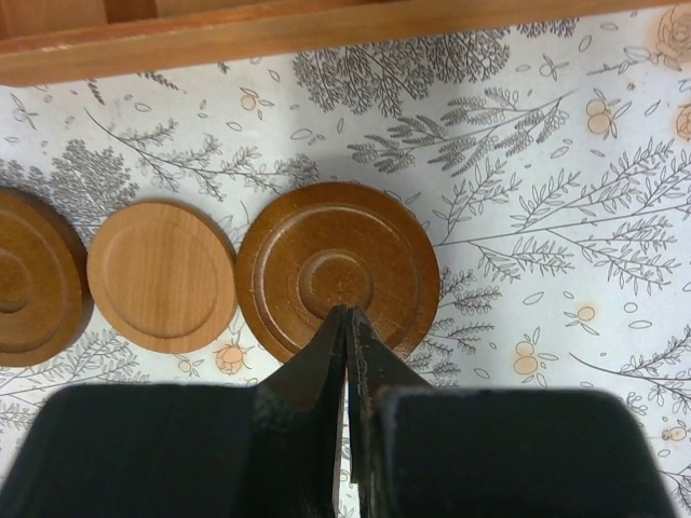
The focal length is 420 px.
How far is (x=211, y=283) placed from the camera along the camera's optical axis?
0.236 meters

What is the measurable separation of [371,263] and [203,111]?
12.0 cm

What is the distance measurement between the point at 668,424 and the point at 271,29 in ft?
0.949

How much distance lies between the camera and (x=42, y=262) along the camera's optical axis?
240mm

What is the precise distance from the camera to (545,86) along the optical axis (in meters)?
0.203

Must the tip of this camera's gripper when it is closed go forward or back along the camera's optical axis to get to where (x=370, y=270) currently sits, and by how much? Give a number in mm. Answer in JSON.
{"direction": "forward", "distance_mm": 75}

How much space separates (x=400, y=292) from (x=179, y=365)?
14.3cm

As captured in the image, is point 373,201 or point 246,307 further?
point 246,307

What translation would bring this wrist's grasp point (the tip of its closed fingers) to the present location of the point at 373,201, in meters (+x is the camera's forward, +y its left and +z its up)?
(0.064, -0.013, 0.050)

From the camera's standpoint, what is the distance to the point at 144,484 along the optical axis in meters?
0.029

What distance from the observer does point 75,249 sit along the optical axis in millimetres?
238

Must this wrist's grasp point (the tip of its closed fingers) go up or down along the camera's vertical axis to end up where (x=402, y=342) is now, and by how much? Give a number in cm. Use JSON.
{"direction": "down", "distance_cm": 2.4}

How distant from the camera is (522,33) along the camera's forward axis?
0.653 ft

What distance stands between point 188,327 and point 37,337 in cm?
9.6

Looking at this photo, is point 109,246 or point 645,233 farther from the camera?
point 109,246

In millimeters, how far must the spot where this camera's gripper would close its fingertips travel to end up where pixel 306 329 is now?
88

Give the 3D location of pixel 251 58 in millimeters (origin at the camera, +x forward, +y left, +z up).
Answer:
(213, 50, 104)

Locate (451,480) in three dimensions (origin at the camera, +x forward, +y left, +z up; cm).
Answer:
(2.9, -0.7, -1.5)

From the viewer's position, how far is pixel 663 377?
22.9 cm

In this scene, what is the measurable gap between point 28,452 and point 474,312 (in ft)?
0.725

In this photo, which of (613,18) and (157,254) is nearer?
(613,18)

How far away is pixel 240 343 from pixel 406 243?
0.115m

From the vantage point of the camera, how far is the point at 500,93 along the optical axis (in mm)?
206

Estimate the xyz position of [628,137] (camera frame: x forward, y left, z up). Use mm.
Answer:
(204, -136, 62)

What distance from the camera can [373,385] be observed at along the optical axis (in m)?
0.079
